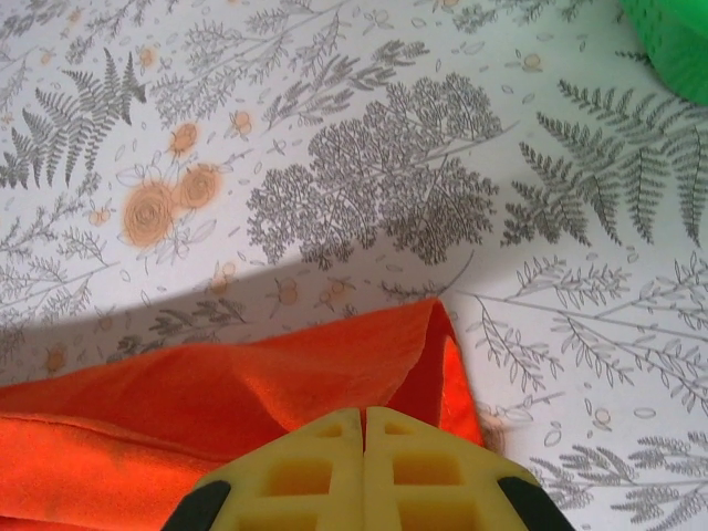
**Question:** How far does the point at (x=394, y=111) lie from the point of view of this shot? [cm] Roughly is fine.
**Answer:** 25 centimeters

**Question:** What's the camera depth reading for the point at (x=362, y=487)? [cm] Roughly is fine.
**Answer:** 6 centimeters

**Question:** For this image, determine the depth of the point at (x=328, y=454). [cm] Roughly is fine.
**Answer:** 7 centimeters

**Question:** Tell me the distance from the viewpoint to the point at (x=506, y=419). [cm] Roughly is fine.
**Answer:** 20 centimeters

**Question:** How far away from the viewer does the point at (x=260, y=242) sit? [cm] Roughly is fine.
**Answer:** 26 centimeters

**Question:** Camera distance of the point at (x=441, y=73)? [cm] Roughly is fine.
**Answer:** 24 centimeters

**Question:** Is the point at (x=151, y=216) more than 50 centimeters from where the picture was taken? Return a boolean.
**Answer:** false

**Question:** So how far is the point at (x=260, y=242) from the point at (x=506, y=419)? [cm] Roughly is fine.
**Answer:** 16 centimeters

